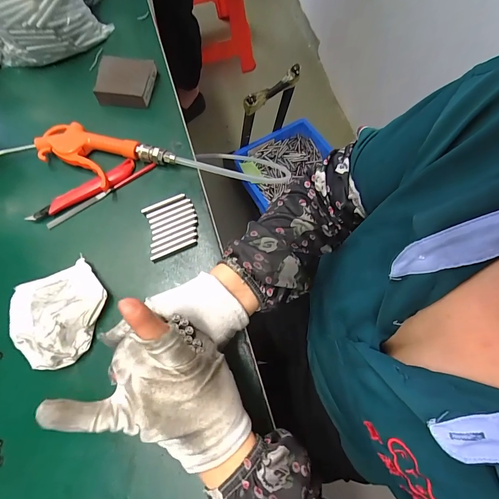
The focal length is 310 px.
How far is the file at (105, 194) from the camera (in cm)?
40.7
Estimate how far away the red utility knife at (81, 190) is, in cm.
40.3
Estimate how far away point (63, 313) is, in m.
0.330
